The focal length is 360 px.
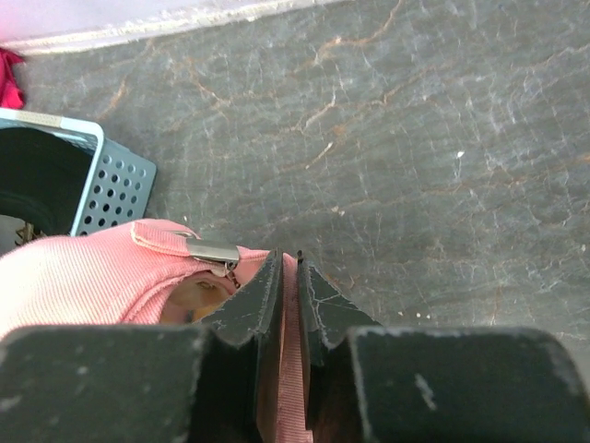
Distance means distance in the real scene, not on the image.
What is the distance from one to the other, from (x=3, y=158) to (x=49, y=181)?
4.9 cm

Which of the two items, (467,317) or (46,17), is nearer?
(467,317)

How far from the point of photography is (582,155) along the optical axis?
256 millimetres

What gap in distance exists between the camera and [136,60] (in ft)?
1.460

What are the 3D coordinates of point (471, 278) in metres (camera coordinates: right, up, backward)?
(0.134, -0.042, -0.270)

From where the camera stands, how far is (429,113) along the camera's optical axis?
0.989 feet

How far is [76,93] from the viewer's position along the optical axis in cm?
48.0

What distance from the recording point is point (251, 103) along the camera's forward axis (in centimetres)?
37.1

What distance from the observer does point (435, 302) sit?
0.910 feet

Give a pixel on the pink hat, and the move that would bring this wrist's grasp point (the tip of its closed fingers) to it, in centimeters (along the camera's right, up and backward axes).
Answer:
[83, 277], offset (-8.0, -0.4, 1.1)

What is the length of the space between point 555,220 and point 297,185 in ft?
0.671

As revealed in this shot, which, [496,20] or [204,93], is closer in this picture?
[496,20]

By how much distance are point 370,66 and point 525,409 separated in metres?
0.341

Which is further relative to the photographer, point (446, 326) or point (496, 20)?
point (496, 20)

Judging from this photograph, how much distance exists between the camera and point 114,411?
3.0 centimetres

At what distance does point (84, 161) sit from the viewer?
0.405 meters

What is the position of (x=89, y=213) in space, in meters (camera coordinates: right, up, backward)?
(-0.189, 0.008, -0.329)

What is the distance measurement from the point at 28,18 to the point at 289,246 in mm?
473
